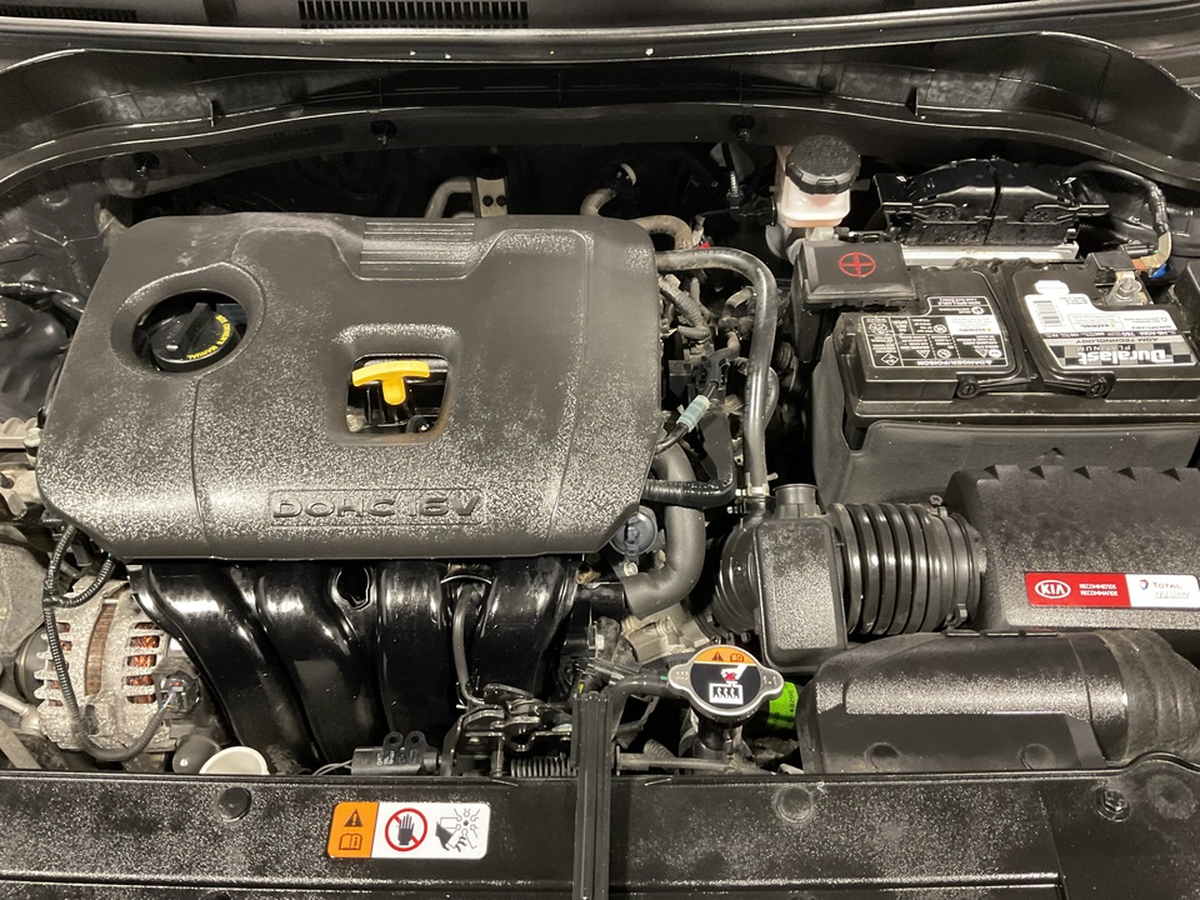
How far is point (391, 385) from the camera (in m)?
0.755
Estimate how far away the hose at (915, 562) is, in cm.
68.2
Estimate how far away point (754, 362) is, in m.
0.768
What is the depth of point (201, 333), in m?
0.790
